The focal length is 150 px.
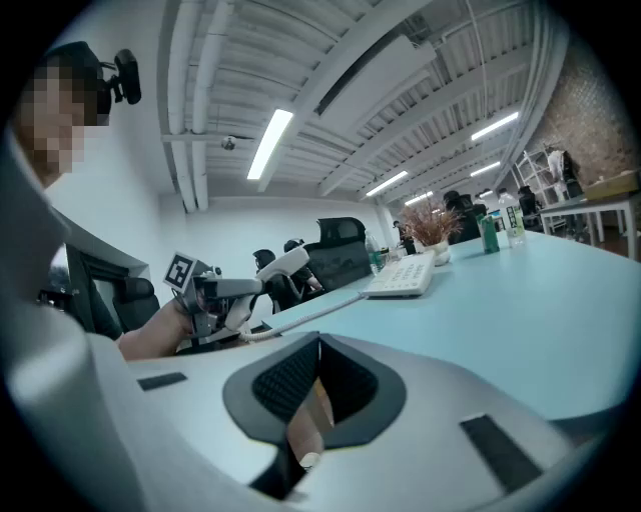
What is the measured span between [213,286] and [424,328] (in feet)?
1.05

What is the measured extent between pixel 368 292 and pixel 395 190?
5172 millimetres

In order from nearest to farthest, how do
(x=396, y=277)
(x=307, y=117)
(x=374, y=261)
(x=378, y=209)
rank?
(x=396, y=277)
(x=374, y=261)
(x=307, y=117)
(x=378, y=209)

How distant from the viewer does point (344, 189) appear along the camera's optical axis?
402.5 centimetres

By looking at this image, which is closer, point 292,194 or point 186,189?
point 186,189

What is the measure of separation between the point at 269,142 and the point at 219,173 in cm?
146.3

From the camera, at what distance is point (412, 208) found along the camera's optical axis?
1.582 ft

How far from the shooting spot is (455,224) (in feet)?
1.41

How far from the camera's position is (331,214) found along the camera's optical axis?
369.0 centimetres

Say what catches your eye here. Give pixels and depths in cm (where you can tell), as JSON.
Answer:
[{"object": "coiled cord", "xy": [297, 322]}, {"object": "handset", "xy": [282, 263], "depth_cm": 25.0}]

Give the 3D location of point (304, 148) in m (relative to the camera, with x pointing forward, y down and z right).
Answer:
(2.348, -1.908, -0.280)

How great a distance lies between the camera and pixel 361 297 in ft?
1.34

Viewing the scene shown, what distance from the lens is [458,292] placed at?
22.6 cm

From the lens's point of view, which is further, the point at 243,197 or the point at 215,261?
the point at 243,197

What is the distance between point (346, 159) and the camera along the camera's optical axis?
2.91m

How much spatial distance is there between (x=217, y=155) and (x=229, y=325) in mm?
2774

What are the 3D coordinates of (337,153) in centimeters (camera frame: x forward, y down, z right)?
(266.1, -203.5, 32.2)

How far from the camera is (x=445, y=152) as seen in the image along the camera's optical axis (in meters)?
2.52
